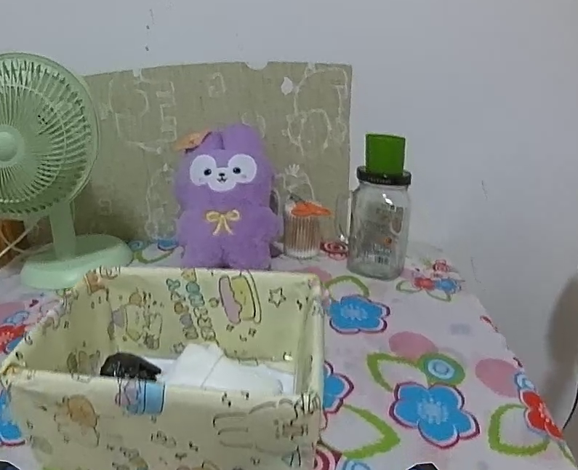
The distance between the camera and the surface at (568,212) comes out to 707 mm.
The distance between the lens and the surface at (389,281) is 584 mm.
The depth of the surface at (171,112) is 658 mm.
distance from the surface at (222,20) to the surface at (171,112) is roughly 165 mm
